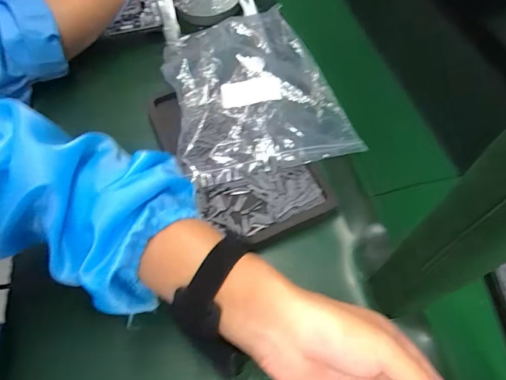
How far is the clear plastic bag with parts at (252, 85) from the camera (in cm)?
48.5
